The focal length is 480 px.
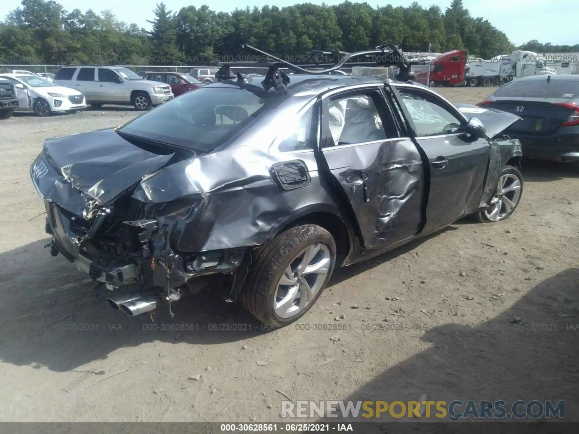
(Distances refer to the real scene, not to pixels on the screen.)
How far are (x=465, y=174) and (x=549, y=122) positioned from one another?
3.69 metres

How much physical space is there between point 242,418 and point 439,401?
1161 millimetres

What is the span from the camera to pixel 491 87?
131 ft

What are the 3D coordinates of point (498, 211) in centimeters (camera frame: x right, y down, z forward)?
(249, -7, 569)

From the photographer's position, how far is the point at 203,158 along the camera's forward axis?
290cm

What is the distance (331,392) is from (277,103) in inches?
77.7

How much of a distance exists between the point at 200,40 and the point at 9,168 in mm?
52254

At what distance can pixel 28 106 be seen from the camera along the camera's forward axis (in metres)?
16.2

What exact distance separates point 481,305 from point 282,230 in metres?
1.82

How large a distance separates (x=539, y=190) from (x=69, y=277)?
6433 mm

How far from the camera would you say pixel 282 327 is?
3.52 meters

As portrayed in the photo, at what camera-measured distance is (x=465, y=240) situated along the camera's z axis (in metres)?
5.16

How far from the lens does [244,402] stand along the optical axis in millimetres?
2809

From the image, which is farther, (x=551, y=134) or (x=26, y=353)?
(x=551, y=134)

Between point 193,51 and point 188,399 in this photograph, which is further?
point 193,51

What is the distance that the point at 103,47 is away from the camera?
61.6 metres

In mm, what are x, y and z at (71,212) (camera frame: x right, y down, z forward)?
(-1358, -31, 2975)

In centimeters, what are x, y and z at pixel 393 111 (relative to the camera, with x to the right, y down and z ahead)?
(88, -89, 402)

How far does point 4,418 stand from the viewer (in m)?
2.65

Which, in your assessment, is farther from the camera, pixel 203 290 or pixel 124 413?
pixel 203 290

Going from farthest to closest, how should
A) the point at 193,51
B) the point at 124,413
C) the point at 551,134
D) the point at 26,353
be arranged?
1. the point at 193,51
2. the point at 551,134
3. the point at 26,353
4. the point at 124,413

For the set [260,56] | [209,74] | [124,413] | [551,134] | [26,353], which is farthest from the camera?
[209,74]

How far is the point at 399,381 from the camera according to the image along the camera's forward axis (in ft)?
9.82
